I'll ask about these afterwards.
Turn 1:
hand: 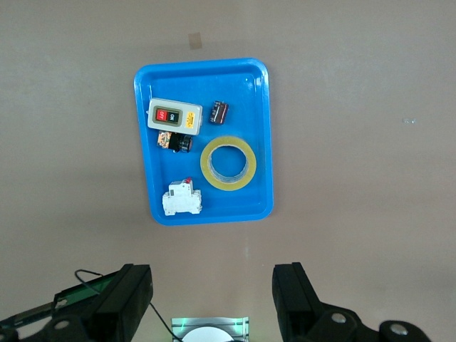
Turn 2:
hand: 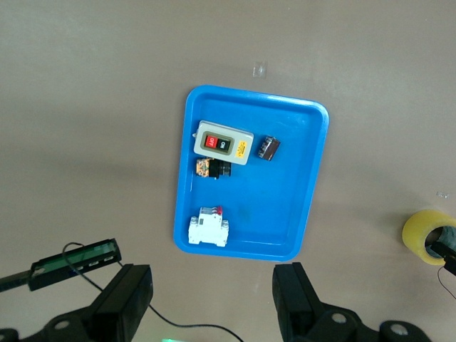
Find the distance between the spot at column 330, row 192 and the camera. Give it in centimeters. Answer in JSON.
{"answer_cm": 57.8}
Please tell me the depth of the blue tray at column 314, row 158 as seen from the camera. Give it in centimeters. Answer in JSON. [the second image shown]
{"answer_cm": 52.8}
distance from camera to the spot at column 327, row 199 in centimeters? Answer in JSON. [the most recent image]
{"answer_cm": 58.3}
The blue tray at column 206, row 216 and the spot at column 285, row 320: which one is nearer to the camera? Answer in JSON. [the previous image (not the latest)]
{"answer": "spot at column 285, row 320"}
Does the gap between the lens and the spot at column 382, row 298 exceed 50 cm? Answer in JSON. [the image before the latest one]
{"answer": true}
